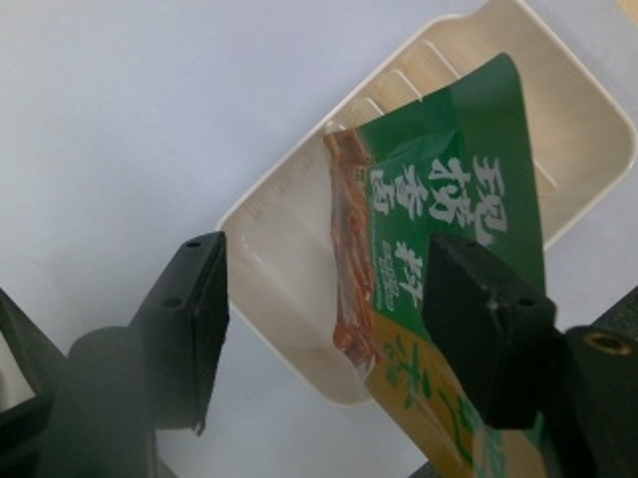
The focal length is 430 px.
What distance is there between the pouch near [453, 200] and the tray near [286, 228] in inches? A rough figure will do.
Answer: About 8 inches, straight-line.
Which is at less depth: the tray near [286, 228] or the pouch near [453, 200]?
Answer: Pretty sure it's the pouch.
So which is further, pixel [369, 389] or pixel [256, 435]?
Answer: That would be pixel [256, 435].
is pixel [539, 24] behind pixel [507, 337] depth-wise
Yes or no?
Answer: yes
